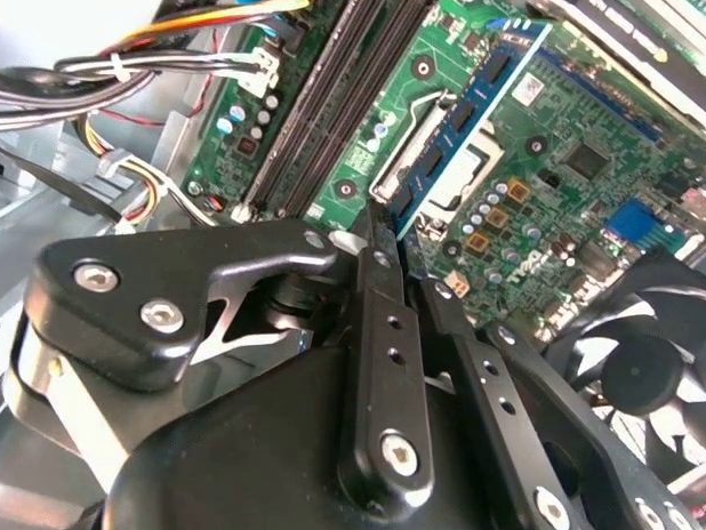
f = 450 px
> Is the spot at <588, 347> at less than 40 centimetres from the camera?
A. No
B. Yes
B
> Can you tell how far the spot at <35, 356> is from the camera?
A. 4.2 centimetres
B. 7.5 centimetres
B
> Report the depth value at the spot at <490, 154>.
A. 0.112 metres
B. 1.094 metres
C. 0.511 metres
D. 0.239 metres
D
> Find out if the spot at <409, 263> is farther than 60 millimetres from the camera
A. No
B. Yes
B
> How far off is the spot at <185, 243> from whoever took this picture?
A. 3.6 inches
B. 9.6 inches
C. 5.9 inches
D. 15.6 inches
A
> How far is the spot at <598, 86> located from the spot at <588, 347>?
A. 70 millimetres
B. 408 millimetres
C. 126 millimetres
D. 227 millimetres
C
